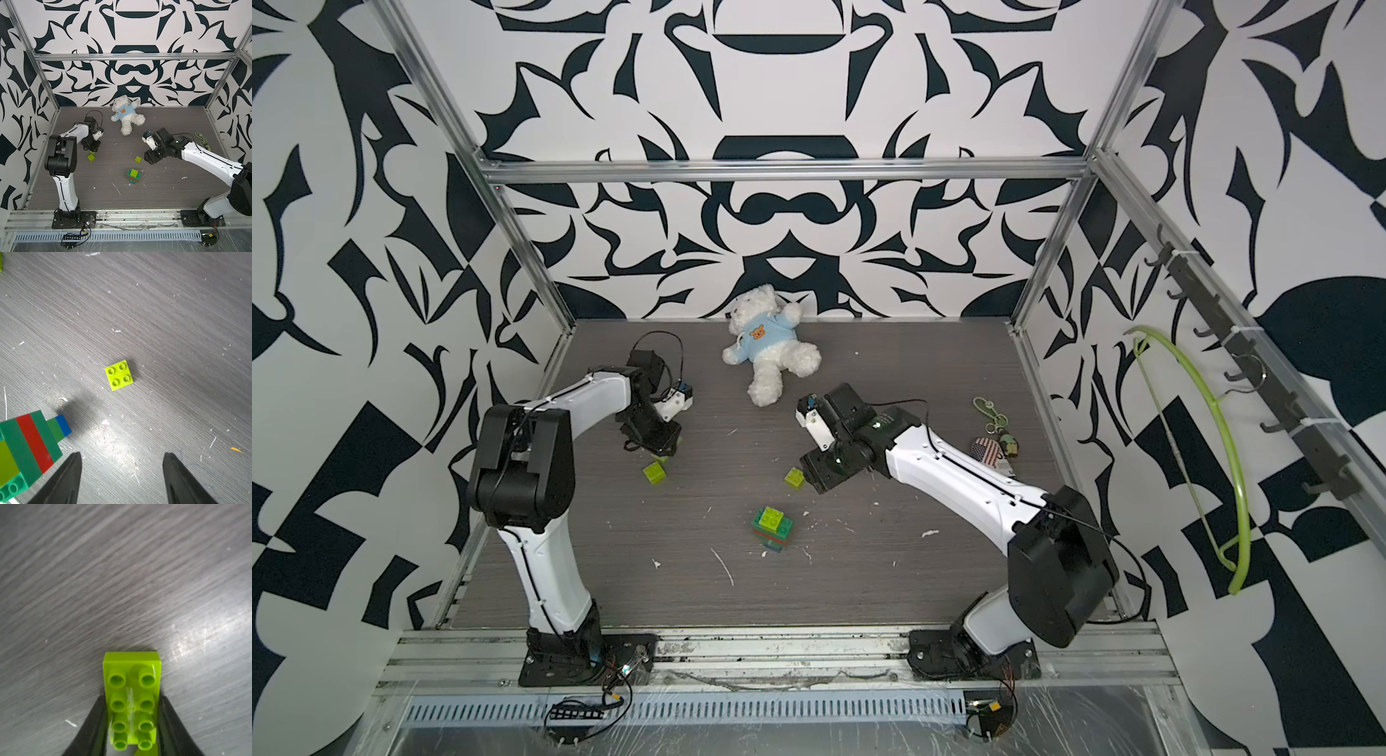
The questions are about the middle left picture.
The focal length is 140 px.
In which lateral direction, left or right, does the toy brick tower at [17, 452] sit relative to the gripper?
Left
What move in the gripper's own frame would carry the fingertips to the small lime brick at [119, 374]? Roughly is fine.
Left 0.01m, up 0.01m, forward 0.11m
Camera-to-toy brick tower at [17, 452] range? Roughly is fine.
About 0.13m
